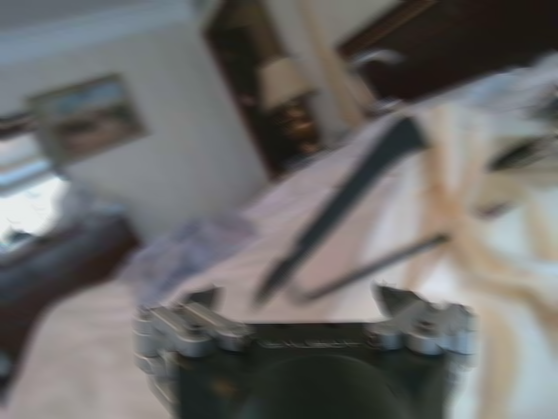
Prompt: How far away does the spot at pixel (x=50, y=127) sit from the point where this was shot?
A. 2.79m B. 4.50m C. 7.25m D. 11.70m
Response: A

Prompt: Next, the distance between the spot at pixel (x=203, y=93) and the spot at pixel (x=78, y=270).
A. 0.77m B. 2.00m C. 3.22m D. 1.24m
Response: B

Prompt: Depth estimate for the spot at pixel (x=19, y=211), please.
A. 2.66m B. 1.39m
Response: A

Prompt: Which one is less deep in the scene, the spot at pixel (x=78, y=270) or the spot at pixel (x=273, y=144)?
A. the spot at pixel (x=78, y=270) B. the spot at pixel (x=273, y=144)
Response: A

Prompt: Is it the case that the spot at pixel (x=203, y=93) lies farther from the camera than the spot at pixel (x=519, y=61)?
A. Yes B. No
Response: A

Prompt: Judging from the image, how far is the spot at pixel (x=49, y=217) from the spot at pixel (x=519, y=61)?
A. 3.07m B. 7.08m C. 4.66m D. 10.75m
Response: A

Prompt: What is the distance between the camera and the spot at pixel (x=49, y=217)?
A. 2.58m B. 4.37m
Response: A

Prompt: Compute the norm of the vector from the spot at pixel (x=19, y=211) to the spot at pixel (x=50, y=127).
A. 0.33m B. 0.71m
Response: B

